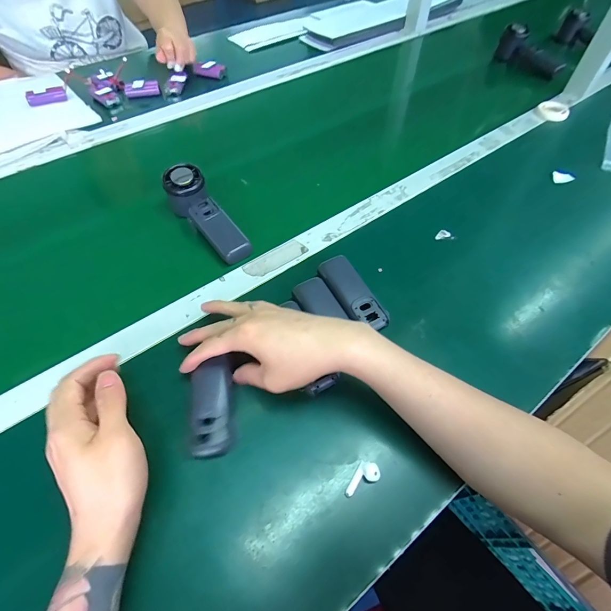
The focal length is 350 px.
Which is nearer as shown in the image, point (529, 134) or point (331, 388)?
point (331, 388)

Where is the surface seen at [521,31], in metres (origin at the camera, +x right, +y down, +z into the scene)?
(0.470, -0.598, 0.758)

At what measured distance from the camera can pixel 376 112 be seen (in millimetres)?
1036

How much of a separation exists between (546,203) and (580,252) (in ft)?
0.371

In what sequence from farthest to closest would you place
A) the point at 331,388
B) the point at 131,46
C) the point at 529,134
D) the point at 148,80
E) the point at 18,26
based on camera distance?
the point at 131,46 → the point at 18,26 → the point at 148,80 → the point at 529,134 → the point at 331,388

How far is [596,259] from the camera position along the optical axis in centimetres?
46.5

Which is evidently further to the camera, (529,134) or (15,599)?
(529,134)

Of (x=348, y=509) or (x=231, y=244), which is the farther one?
(x=231, y=244)

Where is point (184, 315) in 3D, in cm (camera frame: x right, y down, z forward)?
(-14.2, 1.2, 41.0)

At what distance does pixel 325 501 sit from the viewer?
12.00 inches

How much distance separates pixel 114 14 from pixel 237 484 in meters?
1.115

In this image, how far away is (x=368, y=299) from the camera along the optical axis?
404 mm

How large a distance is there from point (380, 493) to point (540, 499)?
0.122 m

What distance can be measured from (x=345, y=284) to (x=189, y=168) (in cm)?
27.0

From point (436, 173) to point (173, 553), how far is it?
0.596 metres

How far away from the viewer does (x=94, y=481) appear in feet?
0.827

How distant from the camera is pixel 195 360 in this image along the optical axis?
335 millimetres

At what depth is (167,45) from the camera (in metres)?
0.675

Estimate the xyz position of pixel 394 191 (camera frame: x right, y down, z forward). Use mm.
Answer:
(136, -175, 534)

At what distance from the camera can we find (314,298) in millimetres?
404

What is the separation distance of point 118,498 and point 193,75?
0.795 meters

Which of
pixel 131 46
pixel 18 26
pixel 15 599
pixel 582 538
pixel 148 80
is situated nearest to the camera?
pixel 582 538

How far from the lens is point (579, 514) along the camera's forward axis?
0.253m
